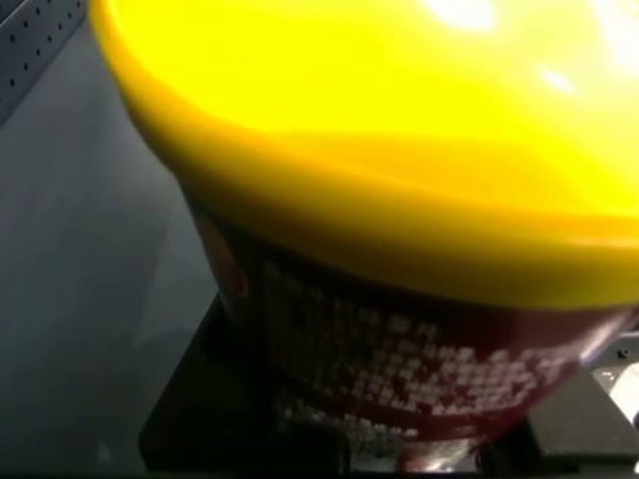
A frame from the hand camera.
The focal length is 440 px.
The camera depth at the spot at (17, 322) is 25.0 cm.
The distance from the camera to the spot at (115, 221) is 30.2 cm.
The camera is separated from the spot at (64, 326) by 24.8 cm.
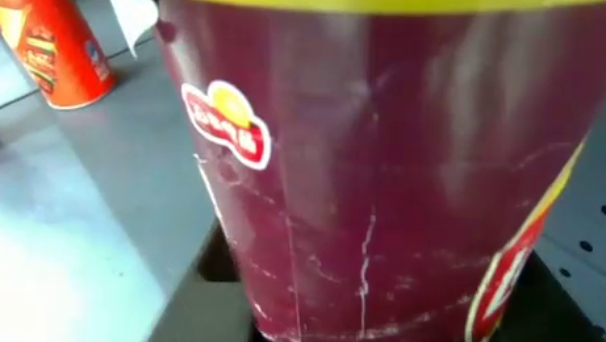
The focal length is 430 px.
The camera depth at the spot at (50, 63) is 36.5 cm.
The distance from the camera to the spot at (256, 225) is 6.3 cm.
The camera is separated from the spot at (471, 267) by 6.1 cm.
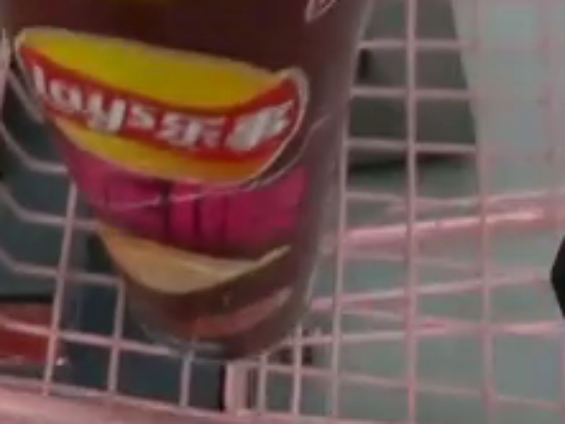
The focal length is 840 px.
The camera depth at the spot at (223, 195) is 15.8 cm.
The distance from the camera to the spot at (241, 223) is 17.2 cm.
The camera is separated from the spot at (24, 3) by 11.3 cm.
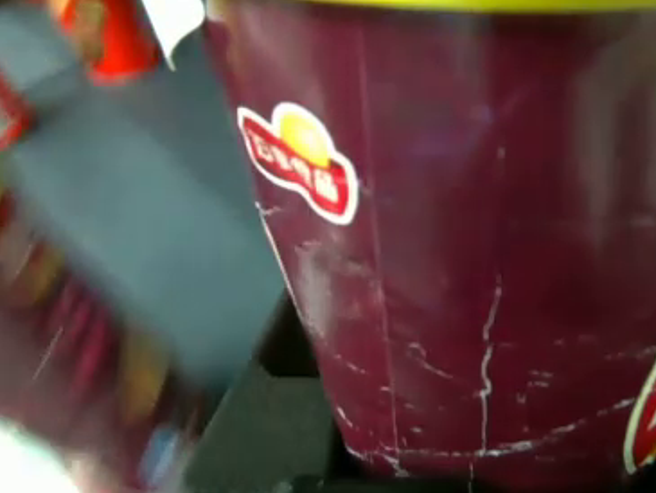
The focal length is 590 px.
The camera depth at the spot at (27, 6) is 68.5 cm.
The distance from the camera to the spot at (81, 231) is 42.1 cm.
The camera is separated from the spot at (11, 259) by 17.0 cm.
